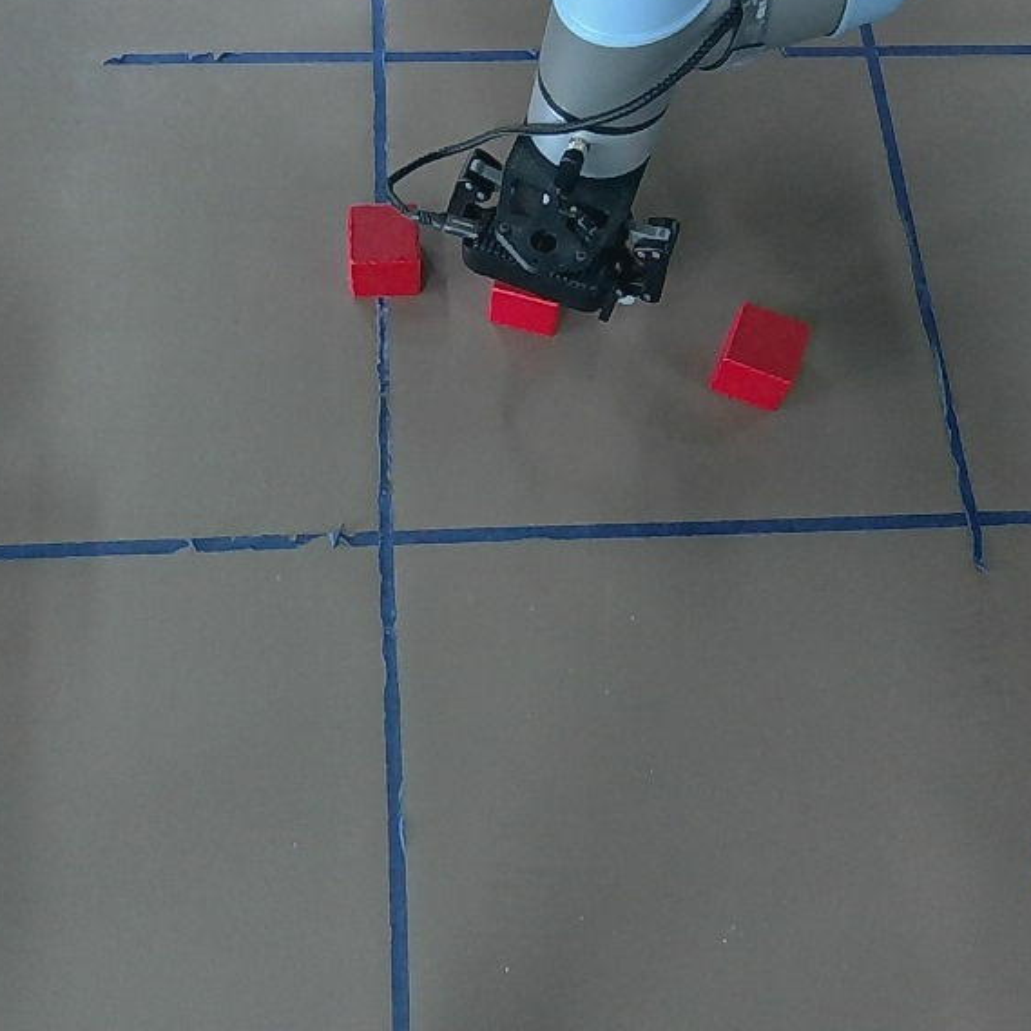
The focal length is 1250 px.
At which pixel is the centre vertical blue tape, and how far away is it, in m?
(395, 772), 0.776 m
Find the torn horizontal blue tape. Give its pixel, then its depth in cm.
(51, 549), 82.0 cm
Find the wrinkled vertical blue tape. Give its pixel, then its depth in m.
(883, 116), 0.997 m
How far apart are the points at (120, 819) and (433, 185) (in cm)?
49.3
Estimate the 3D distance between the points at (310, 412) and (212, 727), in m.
0.22
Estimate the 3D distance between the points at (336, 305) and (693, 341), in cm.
26.0
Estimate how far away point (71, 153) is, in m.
0.95
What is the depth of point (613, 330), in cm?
90.6
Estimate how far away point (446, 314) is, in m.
0.90
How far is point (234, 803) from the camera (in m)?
0.76
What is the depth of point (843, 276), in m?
0.93
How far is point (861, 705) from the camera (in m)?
0.81
